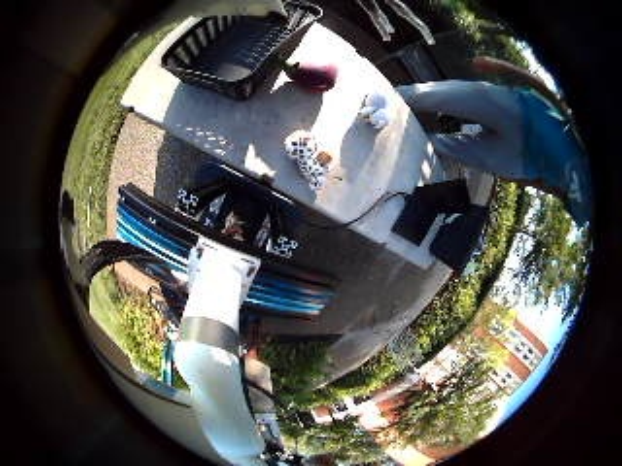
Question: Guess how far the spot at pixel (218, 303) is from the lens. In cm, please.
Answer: 16.9 cm

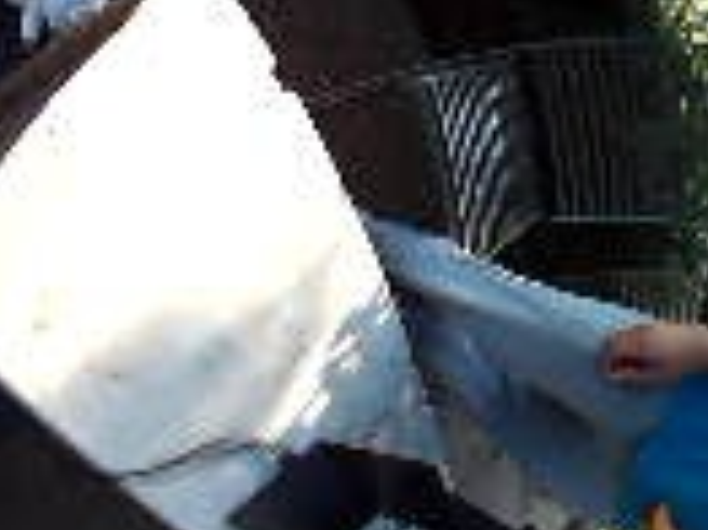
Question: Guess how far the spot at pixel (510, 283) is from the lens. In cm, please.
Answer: 72.3 cm

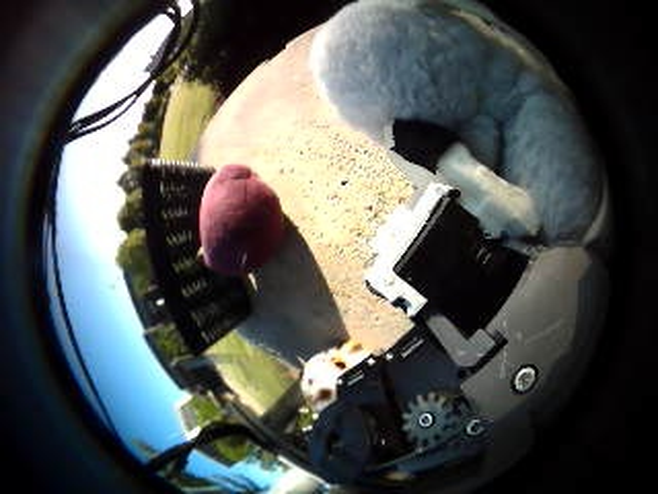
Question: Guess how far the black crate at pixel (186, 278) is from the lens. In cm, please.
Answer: 17.7 cm

